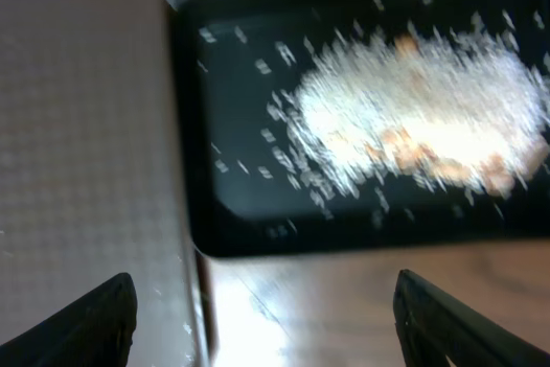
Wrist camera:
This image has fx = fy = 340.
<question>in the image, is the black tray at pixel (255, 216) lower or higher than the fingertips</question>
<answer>The black tray at pixel (255, 216) is higher in the image.</answer>
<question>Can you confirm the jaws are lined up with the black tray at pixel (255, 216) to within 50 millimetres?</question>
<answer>No.</answer>
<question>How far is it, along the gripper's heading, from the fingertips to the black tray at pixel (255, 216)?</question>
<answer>It's 6.2 inches.</answer>
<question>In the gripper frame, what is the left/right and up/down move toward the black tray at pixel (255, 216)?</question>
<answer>The gripper should go 0.1 inches to the left and 2.7 inches down.</answer>
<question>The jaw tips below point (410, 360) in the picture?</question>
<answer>No.</answer>
